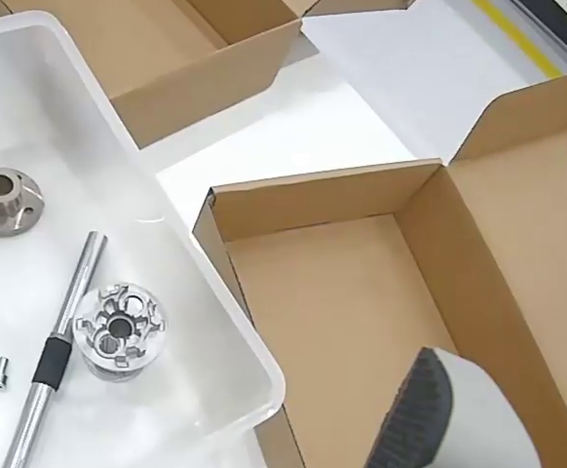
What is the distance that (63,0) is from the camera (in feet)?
1.512

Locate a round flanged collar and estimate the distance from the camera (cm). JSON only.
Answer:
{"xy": [2, 202], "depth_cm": 31.7}

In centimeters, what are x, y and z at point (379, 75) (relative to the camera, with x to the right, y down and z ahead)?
(27.2, -44.4, 155.1)

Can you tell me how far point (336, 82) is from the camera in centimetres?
54.3

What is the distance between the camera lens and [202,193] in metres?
0.407

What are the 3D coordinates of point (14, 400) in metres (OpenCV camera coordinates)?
(-0.174, 0.107, 0.269)

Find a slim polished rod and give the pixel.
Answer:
(70, 300)

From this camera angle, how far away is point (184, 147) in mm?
425

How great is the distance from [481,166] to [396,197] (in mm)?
68

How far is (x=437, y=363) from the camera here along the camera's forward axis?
9.7 centimetres

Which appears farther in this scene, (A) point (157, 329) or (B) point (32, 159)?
(B) point (32, 159)

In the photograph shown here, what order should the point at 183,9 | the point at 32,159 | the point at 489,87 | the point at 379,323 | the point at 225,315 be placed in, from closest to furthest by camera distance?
the point at 225,315
the point at 32,159
the point at 379,323
the point at 183,9
the point at 489,87

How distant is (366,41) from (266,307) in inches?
55.51

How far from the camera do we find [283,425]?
275mm

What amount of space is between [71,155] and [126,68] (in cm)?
11.9

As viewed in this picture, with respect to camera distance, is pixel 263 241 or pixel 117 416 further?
pixel 263 241

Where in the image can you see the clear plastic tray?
(127, 141)

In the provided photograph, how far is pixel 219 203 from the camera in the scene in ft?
1.113

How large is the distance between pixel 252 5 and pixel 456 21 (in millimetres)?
1596

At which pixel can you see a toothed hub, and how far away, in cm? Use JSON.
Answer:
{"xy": [118, 327], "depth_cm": 27.5}

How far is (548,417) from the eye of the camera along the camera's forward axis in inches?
14.34
